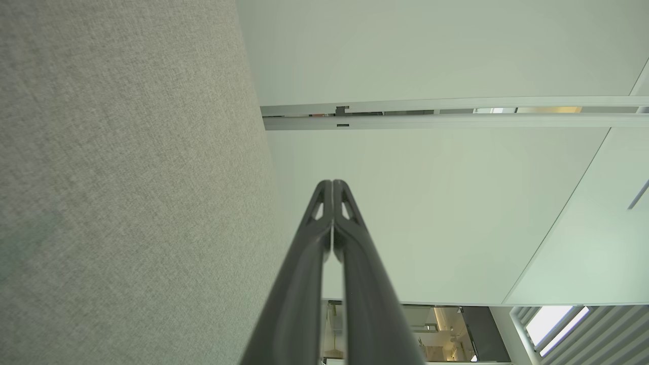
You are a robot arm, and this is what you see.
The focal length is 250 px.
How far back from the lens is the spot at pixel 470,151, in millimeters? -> 723 millimeters
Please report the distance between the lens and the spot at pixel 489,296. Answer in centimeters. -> 109.2 centimeters
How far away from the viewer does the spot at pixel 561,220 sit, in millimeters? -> 823 millimeters
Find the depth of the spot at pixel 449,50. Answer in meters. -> 0.583 meters
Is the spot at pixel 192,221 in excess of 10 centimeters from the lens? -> Yes
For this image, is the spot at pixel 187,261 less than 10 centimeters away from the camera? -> No
